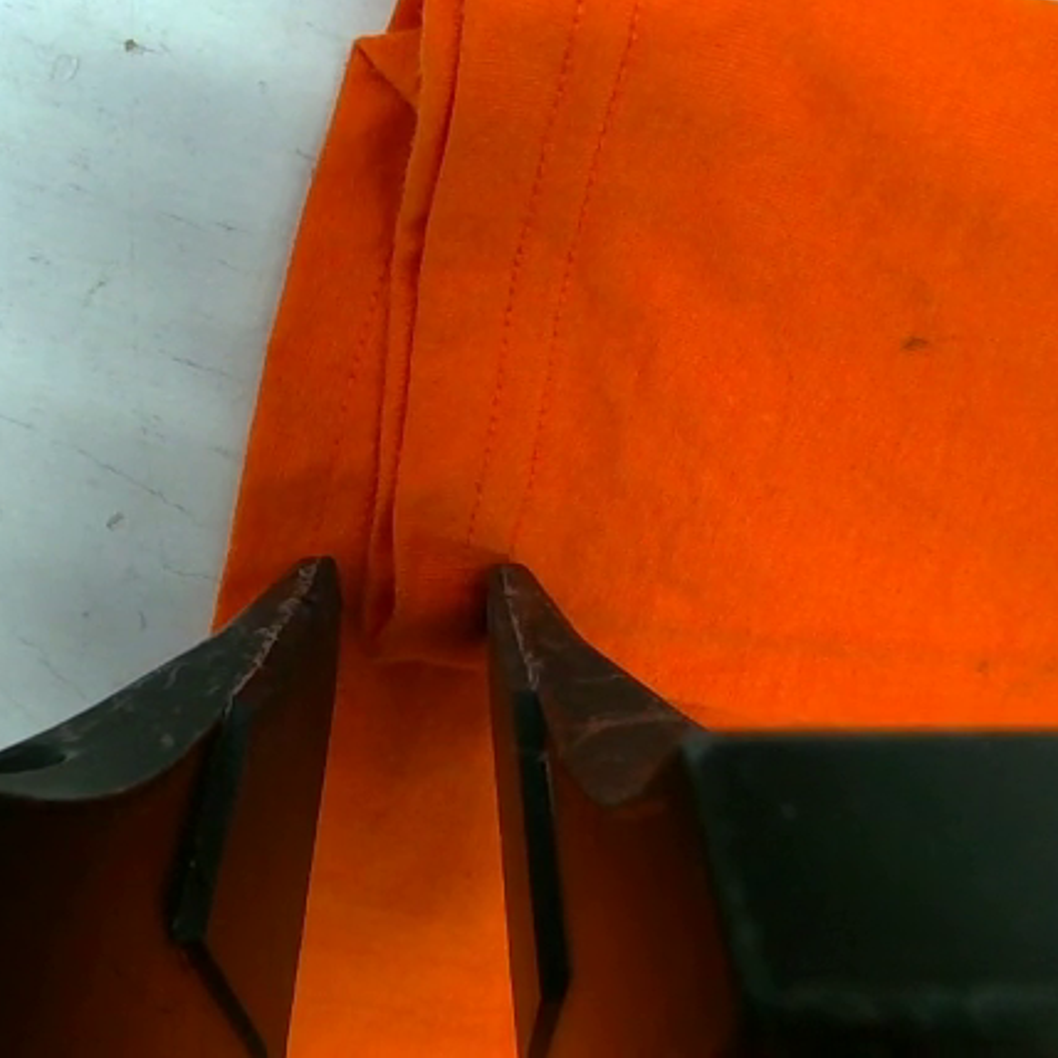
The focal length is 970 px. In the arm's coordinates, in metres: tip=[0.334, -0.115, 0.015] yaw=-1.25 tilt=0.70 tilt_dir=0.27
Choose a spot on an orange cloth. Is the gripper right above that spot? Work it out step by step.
Orange cloth: pixel (765, 285)
Where the gripper would land: (411, 583)
Offset right in the image ≈ 0.052 m
Offset up in the image ≈ 0.045 m
Image right, in the arm's axes = (cos(yaw), sin(yaw)) = (cos(-1.25), sin(-1.25)) = (0.315, -0.949)
Image up, in the arm's axes = (-sin(yaw), cos(yaw)) = (0.949, 0.315)
Move = offset right * image right + offset up * image up = 0.052 * (0.315, -0.949) + 0.045 * (0.949, 0.315) = (0.059, -0.035) m
Target = tip + move = (0.334, -0.115) + (0.059, -0.035) = (0.393, -0.150) m
Distance to move = sqrt(0.059^2 + (-0.035)^2) = 0.069 m
Lined up (within 0.02 m)? 0.069 >= 0.02, so no
